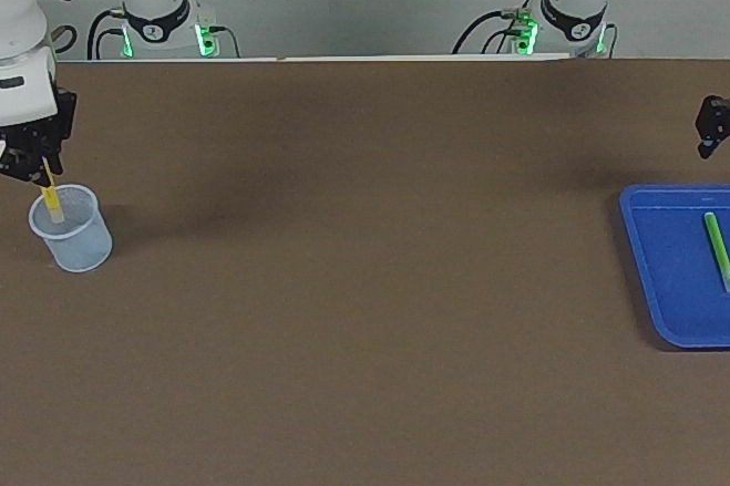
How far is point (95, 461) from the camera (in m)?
0.836
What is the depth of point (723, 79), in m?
1.227
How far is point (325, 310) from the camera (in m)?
0.960
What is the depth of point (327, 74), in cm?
122.2
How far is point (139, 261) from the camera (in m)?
0.995
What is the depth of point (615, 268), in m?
0.999
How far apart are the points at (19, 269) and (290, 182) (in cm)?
41.4
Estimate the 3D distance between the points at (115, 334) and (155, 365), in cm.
7.6
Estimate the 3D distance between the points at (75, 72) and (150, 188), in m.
0.304
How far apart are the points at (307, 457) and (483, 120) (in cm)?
62.2
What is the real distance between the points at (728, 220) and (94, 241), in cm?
95.4
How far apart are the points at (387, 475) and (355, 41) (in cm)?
145.1
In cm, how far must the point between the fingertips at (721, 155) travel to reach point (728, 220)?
15.4
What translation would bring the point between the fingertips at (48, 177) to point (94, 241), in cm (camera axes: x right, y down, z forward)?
-1.1, 9.0, 16.6
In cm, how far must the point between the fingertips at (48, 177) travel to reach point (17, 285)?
23.5
